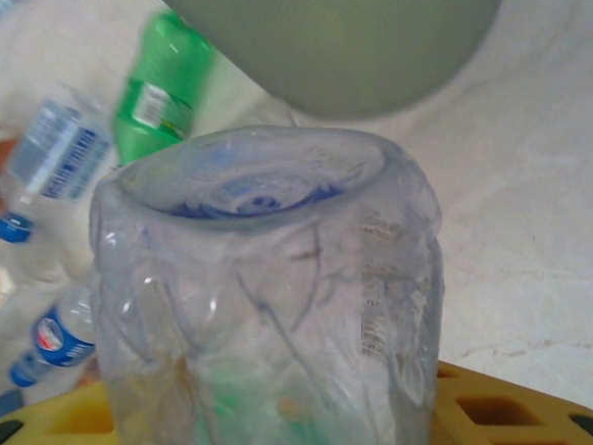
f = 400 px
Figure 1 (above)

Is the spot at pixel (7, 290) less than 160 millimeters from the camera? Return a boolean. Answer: false
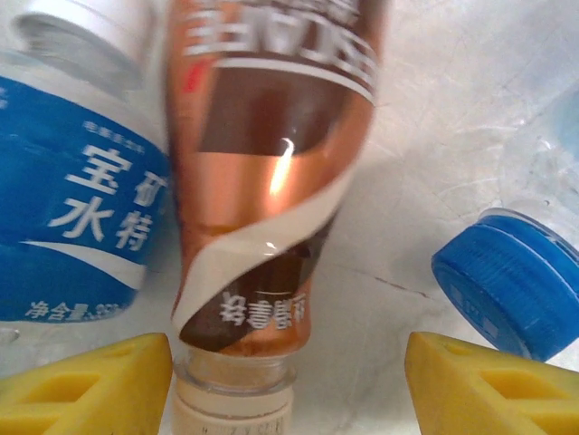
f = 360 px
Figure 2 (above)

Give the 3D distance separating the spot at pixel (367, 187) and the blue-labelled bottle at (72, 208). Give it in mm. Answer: 86
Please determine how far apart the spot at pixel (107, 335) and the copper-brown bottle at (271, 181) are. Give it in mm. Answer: 89
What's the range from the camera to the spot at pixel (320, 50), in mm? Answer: 69
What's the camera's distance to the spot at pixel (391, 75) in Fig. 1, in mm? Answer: 245
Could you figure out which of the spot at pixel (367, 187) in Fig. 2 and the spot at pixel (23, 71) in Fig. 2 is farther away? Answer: spot at pixel (367, 187) in Fig. 2
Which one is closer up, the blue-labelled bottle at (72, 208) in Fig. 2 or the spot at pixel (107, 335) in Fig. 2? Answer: blue-labelled bottle at (72, 208) in Fig. 2
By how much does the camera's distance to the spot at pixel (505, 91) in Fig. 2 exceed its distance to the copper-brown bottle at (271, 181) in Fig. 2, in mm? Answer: 49
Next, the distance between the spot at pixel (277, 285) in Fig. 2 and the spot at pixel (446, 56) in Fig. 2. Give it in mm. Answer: 104
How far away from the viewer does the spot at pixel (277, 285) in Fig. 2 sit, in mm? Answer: 77
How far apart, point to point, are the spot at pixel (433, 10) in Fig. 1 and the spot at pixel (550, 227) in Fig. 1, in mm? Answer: 169
